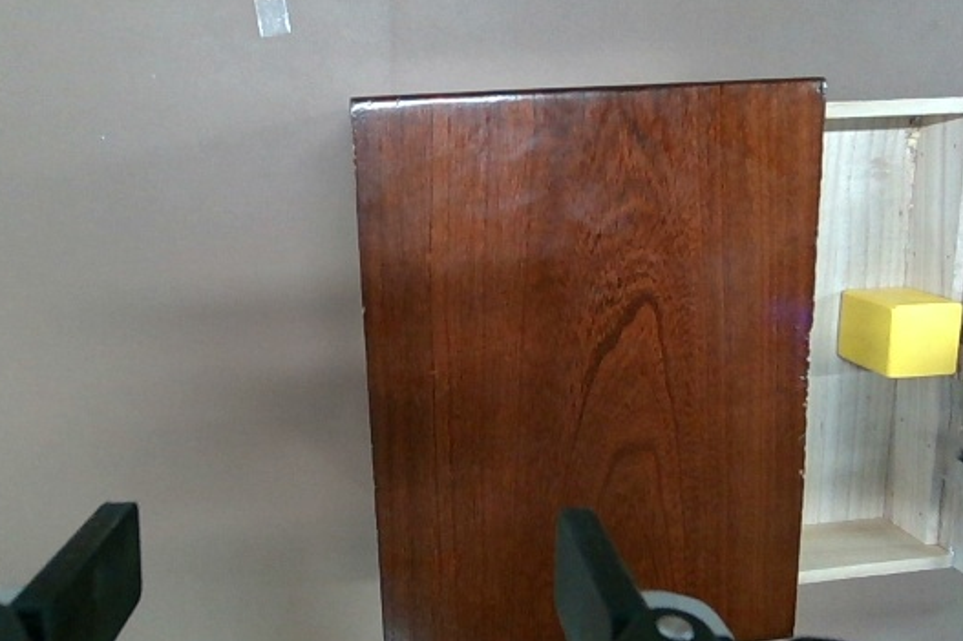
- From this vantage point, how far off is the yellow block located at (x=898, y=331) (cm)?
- The yellow block located at (x=898, y=331) sits about 45.4 centimeters away.
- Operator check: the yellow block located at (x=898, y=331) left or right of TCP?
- Right.
